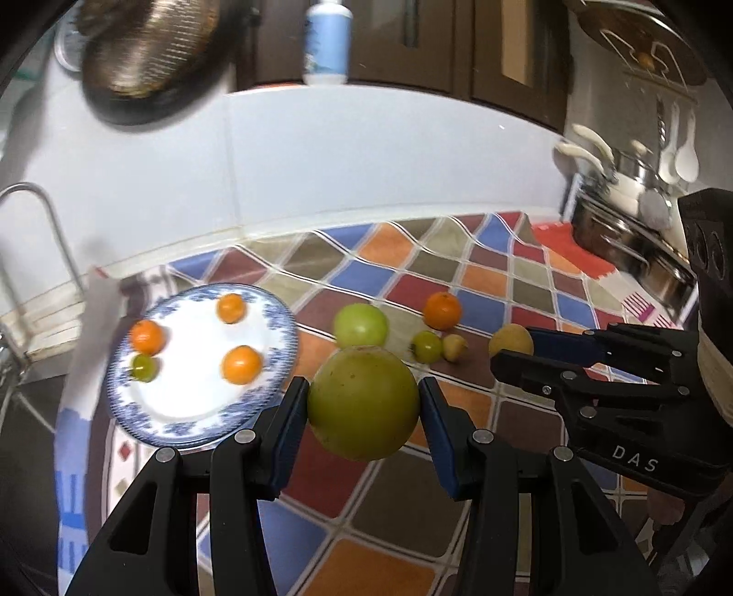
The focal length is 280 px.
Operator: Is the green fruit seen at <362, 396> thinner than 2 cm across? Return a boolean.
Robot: false
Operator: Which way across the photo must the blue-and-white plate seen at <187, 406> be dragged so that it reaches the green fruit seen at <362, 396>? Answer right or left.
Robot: right
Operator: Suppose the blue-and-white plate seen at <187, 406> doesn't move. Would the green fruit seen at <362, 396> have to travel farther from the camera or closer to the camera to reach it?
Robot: farther
